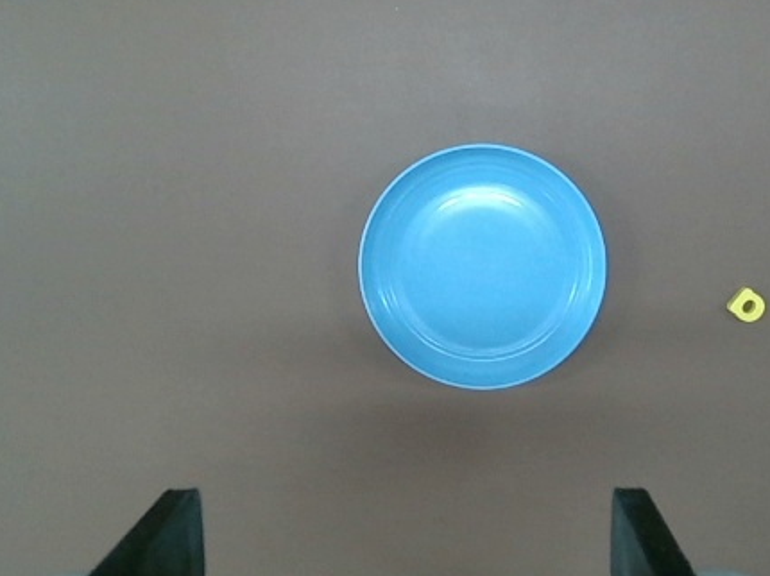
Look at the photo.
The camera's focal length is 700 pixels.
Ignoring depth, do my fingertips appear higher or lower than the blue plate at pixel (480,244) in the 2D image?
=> lower
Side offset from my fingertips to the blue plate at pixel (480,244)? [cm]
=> 3.2 cm right
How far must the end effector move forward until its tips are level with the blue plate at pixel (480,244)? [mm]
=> 410 mm
